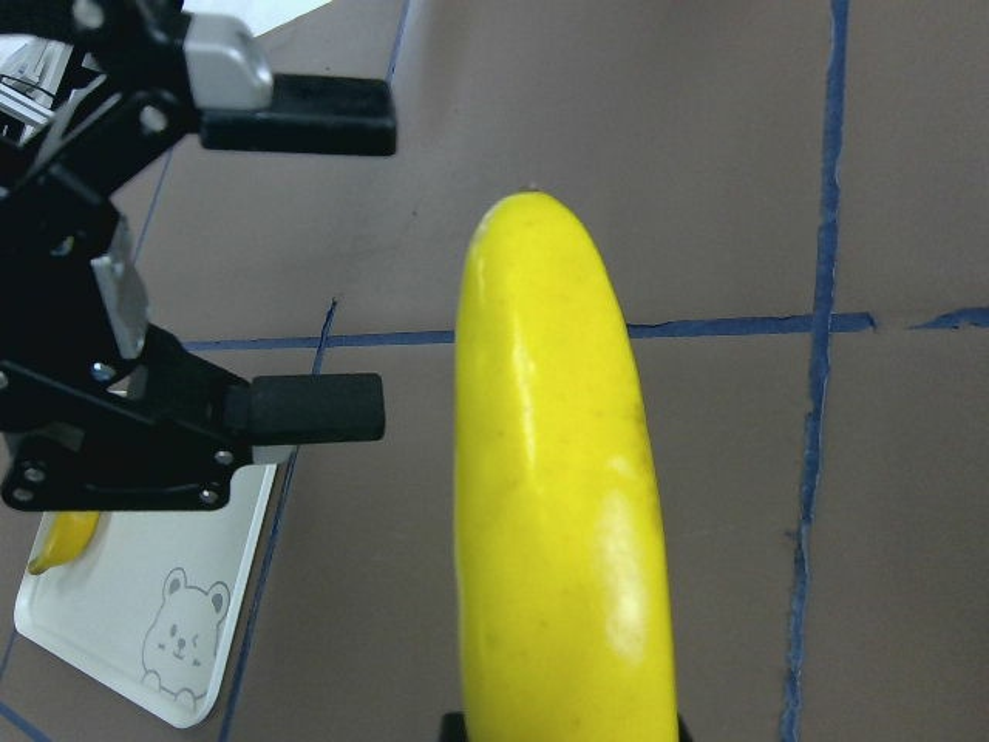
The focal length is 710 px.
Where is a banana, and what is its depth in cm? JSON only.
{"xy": [558, 524], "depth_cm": 11.2}
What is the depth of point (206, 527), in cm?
62.5
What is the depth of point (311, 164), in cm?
70.9
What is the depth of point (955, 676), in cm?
29.6
